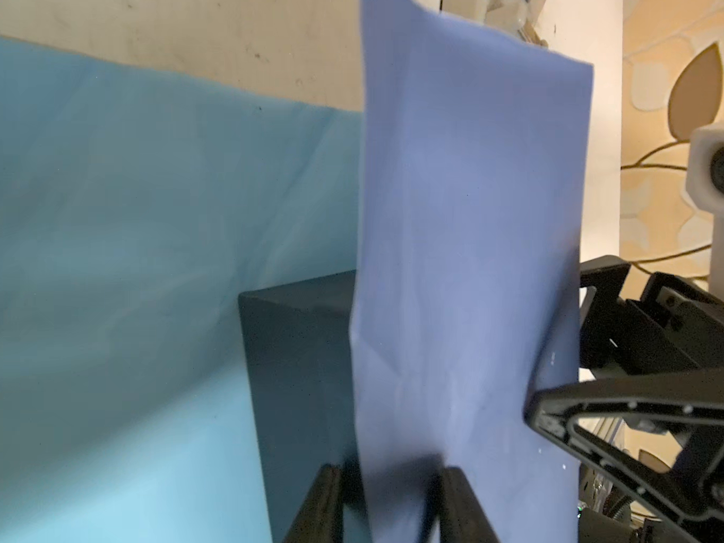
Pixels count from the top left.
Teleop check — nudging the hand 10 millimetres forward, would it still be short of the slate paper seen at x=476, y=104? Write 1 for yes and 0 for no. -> 1
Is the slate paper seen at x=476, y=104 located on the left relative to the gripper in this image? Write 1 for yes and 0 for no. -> 0
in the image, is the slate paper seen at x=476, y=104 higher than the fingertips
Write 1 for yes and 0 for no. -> 1
